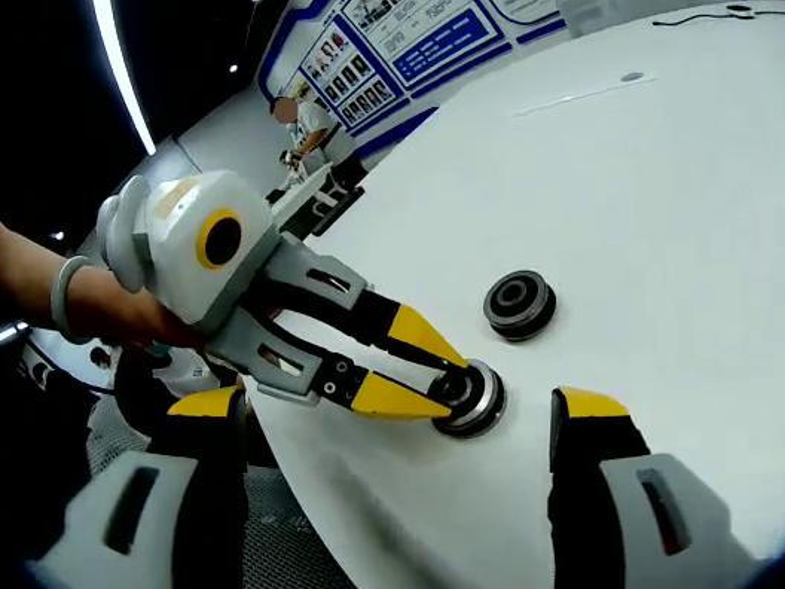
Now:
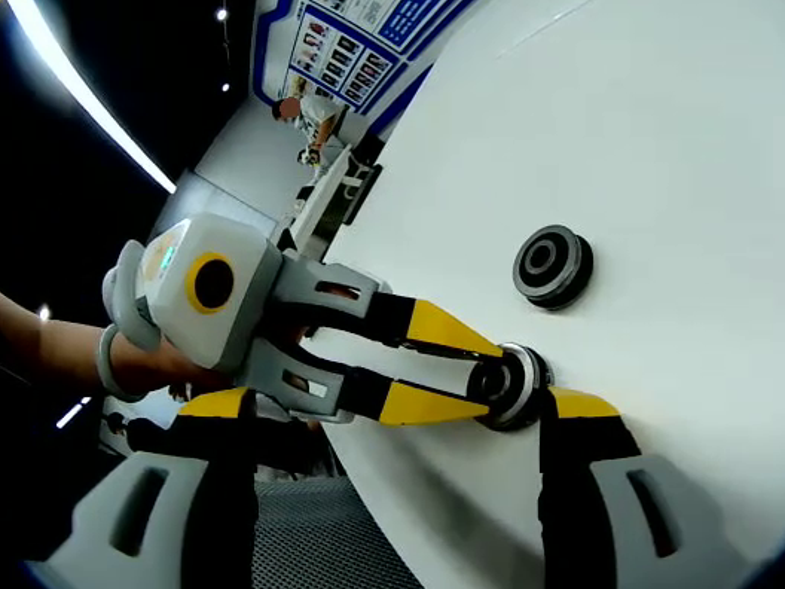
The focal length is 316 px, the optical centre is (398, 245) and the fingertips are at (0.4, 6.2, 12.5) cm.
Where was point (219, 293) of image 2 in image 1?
[224, 252]
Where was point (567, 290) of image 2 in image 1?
[529, 325]
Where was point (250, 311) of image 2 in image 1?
[241, 280]
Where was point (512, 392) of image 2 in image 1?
[471, 400]
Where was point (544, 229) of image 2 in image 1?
[519, 272]
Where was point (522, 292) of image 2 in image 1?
[489, 319]
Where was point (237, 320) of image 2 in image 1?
[228, 284]
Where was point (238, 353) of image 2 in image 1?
[220, 317]
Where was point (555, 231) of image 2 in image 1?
[528, 275]
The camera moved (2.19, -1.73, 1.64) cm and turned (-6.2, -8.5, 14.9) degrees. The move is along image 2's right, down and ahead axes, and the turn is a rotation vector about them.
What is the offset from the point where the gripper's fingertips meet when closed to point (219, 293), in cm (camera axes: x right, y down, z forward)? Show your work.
Same point in image 1: (224, 252)
Lens distortion: large, but it mostly cancels out here
Without the rotation = (224, 252) rotated by (6.2, 8.5, -14.9) degrees = (284, 254)
Parallax in x = 284 - 219 = 65 px
Pixels from centre = 284 - 398 = -114 px
Depth = (focal length * move right - pixels from centre * move ahead) / parallax = (316 * 2.19 - (-114) * 1.64) / 65 = (692.04 - (-186.96)) / 65 = 879 / 65 = 13.5 cm
Right of the camera ~ -8.7 cm
Down from the camera ~ 2.3 cm
Offset = (right, down, depth) - fingertips = (-8.7, 2.3, 13.5) - (0.4, 6.2, 12.5) = (-9.1, -3.9, 1.0) cm
Between the fingers? no
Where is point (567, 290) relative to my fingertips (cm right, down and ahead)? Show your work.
Same point in image 1: (529, 325)
Lens distortion: large, but it mostly cancels out here
Without the rotation = (529, 325) rotated by (6.2, 8.5, -14.9) degrees = (598, 250)
Parallax in y = 250 - 290 = -40 px
Pixels from centre = 250 - 245 = 5 px
Depth = (focal length * move down - pixels from centre * move ahead) / parallax = (316 * (-1.73) - 5 * 1.64) / (-40) = (-546.68 - 8.2) / (-40) = -554.88 / (-40) = 13.9 cm
Right of the camera ~ 8.3 cm
Down from the camera ~ 2.2 cm
Offset = (right, down, depth) - fingertips = (8.3, 2.2, 13.9) - (0.4, 6.2, 12.5) = (7.9, -4.0, 1.4) cm
Between the fingers? no
